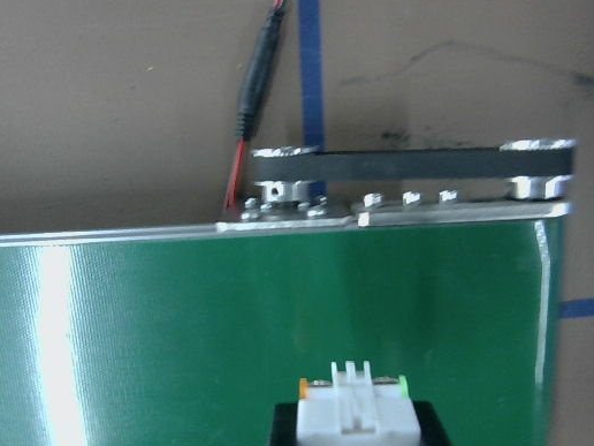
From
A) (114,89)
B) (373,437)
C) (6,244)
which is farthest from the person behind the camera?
(114,89)

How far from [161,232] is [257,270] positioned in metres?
0.038

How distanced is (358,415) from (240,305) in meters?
0.075

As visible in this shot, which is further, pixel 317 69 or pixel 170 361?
pixel 317 69

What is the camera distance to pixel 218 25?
0.245 m

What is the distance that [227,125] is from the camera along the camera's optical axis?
0.254 metres

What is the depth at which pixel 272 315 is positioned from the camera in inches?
7.84

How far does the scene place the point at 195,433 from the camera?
207 mm

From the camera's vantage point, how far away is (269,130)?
25.4cm

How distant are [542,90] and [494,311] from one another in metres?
0.120

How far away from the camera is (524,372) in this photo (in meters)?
0.205

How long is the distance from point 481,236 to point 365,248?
1.70 inches

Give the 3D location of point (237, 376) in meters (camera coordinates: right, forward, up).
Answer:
(-0.023, 0.203, -0.059)

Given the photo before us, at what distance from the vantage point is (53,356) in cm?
20.1

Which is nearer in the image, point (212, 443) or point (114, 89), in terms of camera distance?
point (212, 443)

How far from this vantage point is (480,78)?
0.253 meters

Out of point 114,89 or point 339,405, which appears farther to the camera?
point 114,89

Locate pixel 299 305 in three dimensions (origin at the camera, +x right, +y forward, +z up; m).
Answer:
(0.001, 0.199, -0.031)

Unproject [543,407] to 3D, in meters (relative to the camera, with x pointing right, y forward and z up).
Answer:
(0.099, 0.209, -0.074)

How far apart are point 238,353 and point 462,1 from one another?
0.186m

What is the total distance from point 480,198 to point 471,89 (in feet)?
0.248

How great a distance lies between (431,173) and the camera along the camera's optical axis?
198 millimetres

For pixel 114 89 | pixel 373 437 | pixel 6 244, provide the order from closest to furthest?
pixel 373 437
pixel 6 244
pixel 114 89
